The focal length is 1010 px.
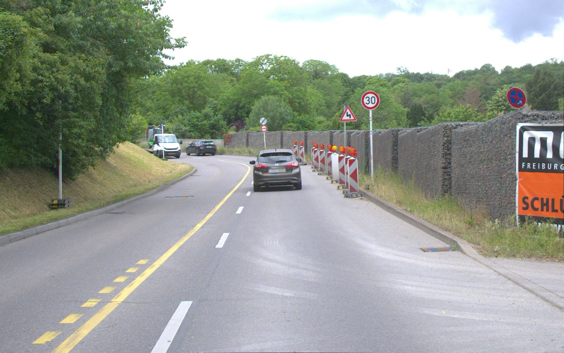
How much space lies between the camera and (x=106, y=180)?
38443 millimetres

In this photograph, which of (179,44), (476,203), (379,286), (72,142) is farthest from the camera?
(179,44)

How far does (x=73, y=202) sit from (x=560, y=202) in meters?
15.9

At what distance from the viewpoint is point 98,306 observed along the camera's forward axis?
33.7ft

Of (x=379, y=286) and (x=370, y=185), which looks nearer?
(x=379, y=286)

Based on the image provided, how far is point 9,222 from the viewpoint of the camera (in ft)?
69.6

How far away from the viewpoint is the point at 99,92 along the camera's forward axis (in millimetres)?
26926

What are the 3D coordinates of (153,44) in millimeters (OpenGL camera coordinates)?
(-3826, 3832, -30307)

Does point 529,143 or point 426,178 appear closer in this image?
point 529,143

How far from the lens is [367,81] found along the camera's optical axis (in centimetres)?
3200

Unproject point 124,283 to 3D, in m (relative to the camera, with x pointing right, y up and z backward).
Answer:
(-1.87, -1.33, -12.13)

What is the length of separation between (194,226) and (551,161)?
345 inches

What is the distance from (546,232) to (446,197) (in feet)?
21.9

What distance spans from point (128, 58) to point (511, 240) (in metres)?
17.8

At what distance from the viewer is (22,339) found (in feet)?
27.9

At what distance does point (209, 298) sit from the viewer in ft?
35.7

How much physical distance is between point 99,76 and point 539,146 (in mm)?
14760

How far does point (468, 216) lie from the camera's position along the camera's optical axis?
18.7 meters

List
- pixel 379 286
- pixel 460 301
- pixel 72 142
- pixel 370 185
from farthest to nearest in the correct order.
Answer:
pixel 370 185 > pixel 72 142 > pixel 379 286 > pixel 460 301

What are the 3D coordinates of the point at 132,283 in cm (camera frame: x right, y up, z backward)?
(-179, -133, -1221)

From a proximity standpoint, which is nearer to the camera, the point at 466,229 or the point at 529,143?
the point at 529,143

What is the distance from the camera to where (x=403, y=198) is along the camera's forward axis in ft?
82.4

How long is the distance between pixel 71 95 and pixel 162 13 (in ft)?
15.4
